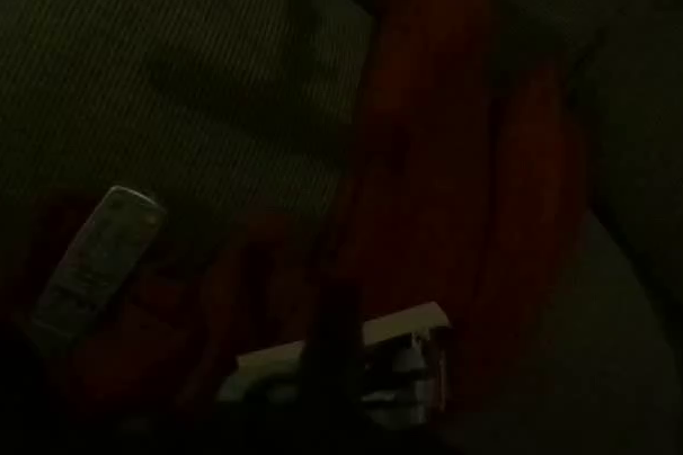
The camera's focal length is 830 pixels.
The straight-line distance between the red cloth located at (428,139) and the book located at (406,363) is 19 cm.
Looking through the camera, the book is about 68 cm away.
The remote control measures 5 cm across.
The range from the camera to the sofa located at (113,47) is 62 cm.
